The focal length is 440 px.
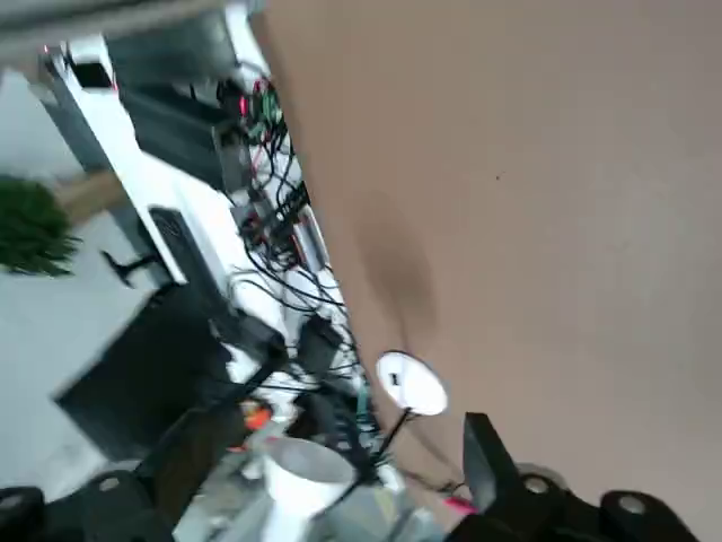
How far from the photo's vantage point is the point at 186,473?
0.12 metres

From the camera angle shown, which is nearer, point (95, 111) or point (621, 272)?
point (621, 272)

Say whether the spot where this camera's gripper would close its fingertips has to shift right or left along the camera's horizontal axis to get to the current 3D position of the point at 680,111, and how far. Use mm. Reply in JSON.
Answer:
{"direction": "right", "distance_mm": 245}

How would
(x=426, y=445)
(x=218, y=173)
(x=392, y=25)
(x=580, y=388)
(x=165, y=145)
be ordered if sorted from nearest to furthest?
(x=392, y=25), (x=580, y=388), (x=218, y=173), (x=165, y=145), (x=426, y=445)

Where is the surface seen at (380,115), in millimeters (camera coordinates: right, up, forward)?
(20, 180, 487)

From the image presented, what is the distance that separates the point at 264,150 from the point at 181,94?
15.8cm

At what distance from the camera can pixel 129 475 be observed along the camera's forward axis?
101mm

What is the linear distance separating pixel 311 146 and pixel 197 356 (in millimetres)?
613

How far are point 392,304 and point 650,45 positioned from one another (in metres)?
0.44

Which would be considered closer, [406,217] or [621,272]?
[621,272]

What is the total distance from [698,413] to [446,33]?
460 millimetres

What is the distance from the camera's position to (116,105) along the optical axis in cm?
83.6

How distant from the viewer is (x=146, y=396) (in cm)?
82.1

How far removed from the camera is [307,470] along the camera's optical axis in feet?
1.72

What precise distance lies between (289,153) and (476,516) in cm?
59.4

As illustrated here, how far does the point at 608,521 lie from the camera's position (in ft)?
0.29

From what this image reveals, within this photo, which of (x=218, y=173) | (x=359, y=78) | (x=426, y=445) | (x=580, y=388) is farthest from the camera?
(x=426, y=445)

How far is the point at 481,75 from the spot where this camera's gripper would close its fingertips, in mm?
355

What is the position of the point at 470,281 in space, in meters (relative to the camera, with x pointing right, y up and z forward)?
(0.134, -0.005, 0.543)

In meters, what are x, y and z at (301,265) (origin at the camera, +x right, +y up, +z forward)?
(-0.100, 0.019, 0.718)

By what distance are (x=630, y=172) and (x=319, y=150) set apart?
36.0cm

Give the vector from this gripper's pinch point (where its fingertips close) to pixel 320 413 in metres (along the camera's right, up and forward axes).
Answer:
(-0.080, -0.235, 0.759)

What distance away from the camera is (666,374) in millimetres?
450

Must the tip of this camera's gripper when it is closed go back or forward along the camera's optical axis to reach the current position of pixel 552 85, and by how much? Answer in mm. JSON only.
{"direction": "forward", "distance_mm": 209}

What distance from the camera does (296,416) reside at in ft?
3.11

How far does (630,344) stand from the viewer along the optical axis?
45.7 centimetres

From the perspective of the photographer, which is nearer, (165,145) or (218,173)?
(218,173)
